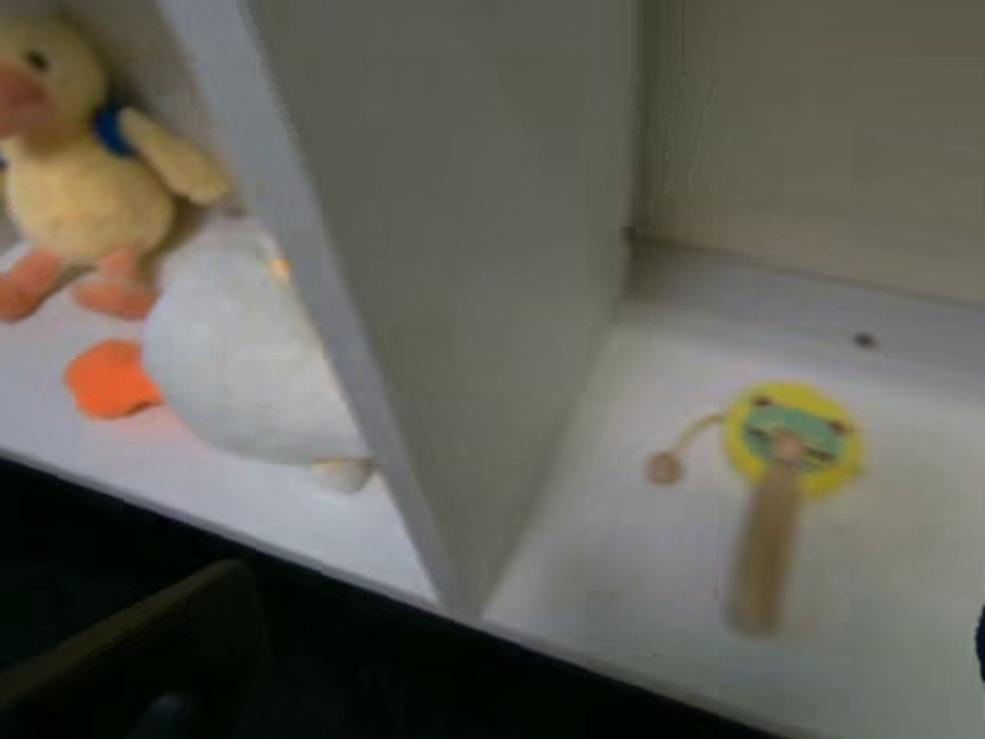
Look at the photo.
The straight-line distance between the gripper tips and the rattle seen at (791, 438) is 0.175 metres.
The end effector reaches the yellow duck seen at (50, 162) with its fingertips after moving 0.239 metres to the left, 0.019 metres up and 0.231 metres forward.
Along the tool axis, the divider seen at (445, 267) sits beyond the tool tip by 0.061 metres.
The z-distance from the camera to the white duck seen at (238, 347) is 0.213 metres.
For a straight-on approach to the divider seen at (445, 267), shift the end effector 0.029 metres to the left and 0.031 metres up.
